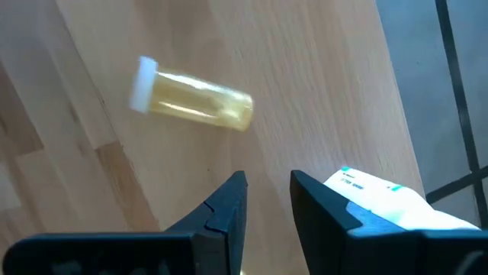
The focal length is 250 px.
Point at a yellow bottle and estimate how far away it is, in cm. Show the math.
Pixel: (170, 92)
Opposite edges: (134, 82), (252, 110)
Span in the image = sqrt((252 - 134)^2 + (110 - 82)^2) = 121 px
Real span: about 7.4 cm
Distance from the camera = focal length * real span / span in the image = 250 * 7.4 / 121 = 15.3 cm
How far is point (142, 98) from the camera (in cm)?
14.6
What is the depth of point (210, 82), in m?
0.155
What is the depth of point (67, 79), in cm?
26.1
